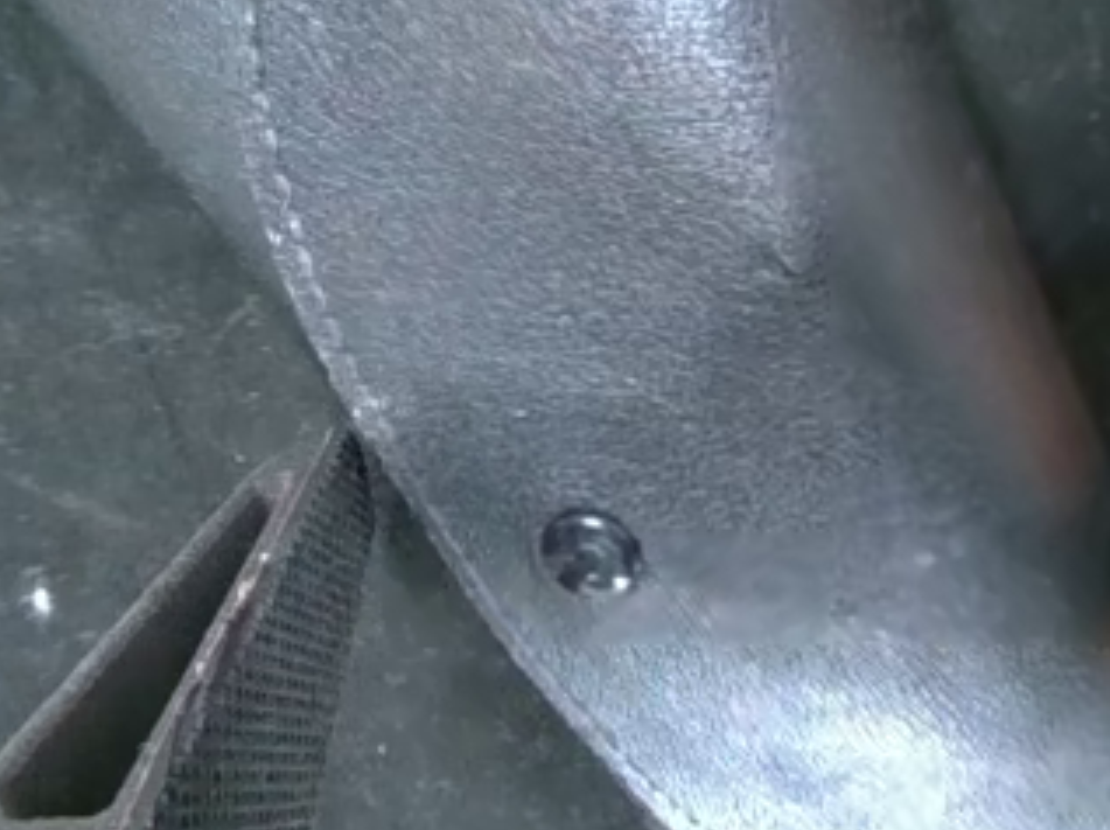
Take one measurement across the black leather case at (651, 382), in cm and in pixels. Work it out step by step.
Real size ≈ 6.1 cm
Opposite edges: (435, 540), (980, 145)
Apparent size = √((980 - 435)² + (540 - 145)²) = 673 px
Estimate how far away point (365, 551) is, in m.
0.121
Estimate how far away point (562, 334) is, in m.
0.092
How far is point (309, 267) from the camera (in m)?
0.094
